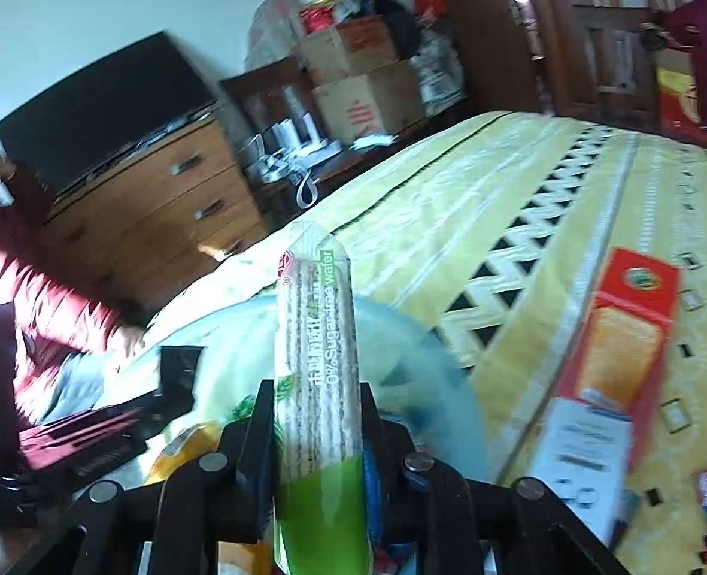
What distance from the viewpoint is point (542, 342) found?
38.9cm

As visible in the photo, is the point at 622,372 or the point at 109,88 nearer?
the point at 622,372

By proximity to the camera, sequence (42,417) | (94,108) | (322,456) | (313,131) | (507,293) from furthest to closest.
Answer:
(313,131), (94,108), (42,417), (507,293), (322,456)

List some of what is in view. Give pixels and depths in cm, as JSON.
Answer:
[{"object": "red-orange cracker box", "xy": [616, 338], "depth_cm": 23.8}]

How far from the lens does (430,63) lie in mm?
1735

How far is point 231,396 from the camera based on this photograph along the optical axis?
1.363 feet

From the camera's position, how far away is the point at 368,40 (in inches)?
56.05

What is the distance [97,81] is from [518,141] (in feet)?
4.830

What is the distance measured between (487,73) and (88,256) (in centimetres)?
246.3

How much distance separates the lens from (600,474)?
15.5 centimetres

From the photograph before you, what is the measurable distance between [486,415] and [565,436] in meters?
0.161

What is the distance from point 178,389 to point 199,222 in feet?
3.486

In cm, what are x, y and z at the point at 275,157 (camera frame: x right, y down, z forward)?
(-30.2, -52.1, 138.4)

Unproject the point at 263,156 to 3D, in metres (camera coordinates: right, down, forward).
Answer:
(-0.356, -0.535, 1.389)

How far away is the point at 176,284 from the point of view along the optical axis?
1148 mm

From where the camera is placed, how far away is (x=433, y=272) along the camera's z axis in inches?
21.19

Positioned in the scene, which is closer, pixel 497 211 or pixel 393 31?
pixel 497 211

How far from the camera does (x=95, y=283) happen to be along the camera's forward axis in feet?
3.118
